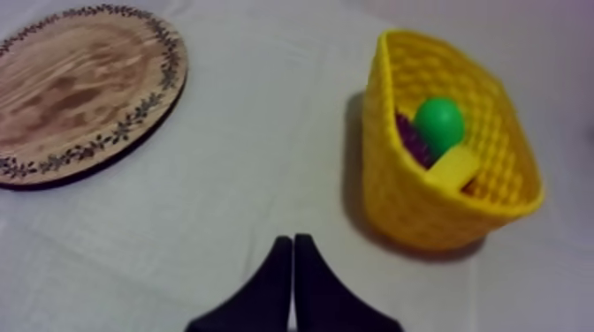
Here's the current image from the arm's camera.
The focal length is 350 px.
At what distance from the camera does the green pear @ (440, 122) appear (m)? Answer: 0.363 m or so.
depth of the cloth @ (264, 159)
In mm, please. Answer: Close to 327 mm.
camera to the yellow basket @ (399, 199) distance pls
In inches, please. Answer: Close to 10.0 in.
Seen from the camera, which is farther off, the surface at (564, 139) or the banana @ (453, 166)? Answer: The surface at (564, 139) is the more distant one.
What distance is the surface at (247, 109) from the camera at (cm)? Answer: I'd say 36.0 cm.
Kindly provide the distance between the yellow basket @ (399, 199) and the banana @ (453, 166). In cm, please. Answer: Straight line: 12.0 cm.
